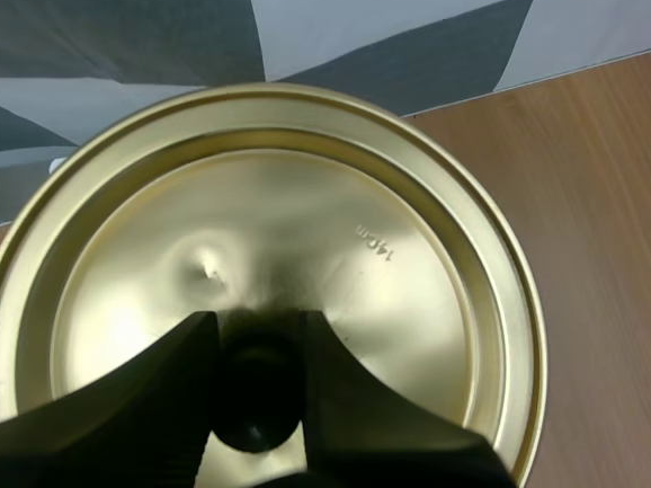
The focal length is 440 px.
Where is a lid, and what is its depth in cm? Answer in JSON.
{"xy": [257, 197], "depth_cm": 14.9}
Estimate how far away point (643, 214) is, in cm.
29.8
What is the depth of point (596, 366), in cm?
28.2
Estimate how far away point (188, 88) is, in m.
0.22
